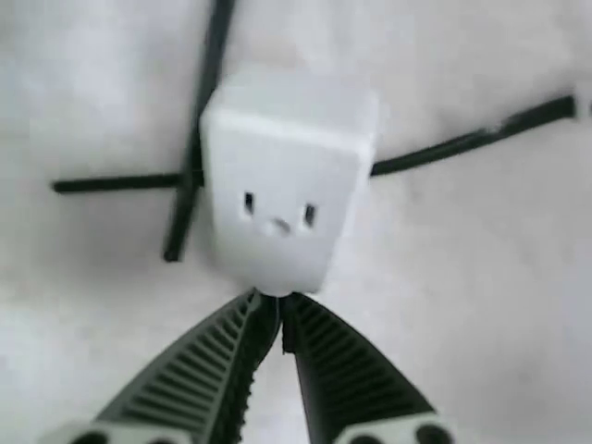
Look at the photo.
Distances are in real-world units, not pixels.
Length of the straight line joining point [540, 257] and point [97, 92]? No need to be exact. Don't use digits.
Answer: thirteen centimetres
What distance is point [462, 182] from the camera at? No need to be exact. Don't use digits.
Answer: eleven centimetres
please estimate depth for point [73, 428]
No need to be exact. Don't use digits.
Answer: seven centimetres
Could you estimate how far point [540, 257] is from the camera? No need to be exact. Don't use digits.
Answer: twelve centimetres
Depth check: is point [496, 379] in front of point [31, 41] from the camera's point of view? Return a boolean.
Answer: false
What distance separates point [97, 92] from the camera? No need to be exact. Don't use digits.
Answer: ten centimetres
